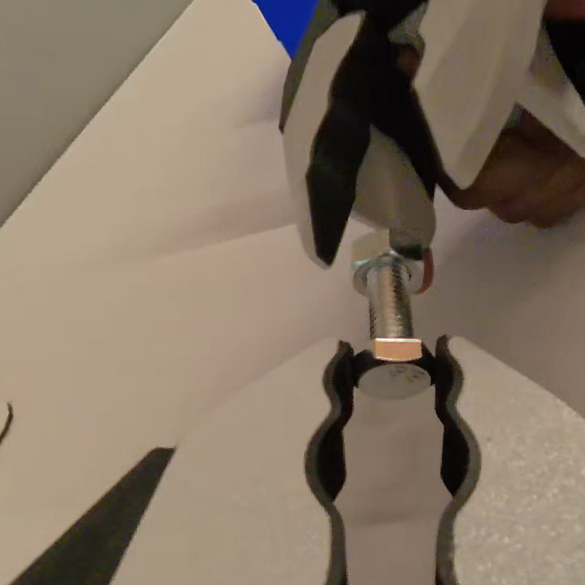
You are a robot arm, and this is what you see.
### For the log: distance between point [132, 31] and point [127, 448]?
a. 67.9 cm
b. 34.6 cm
a.

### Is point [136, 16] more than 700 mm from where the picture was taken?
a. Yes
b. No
a.

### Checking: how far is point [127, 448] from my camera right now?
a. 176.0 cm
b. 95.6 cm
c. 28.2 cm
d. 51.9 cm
c.

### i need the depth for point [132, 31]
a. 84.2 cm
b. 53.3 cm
a.

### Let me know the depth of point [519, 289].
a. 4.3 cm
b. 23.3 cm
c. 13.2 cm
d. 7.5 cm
b.

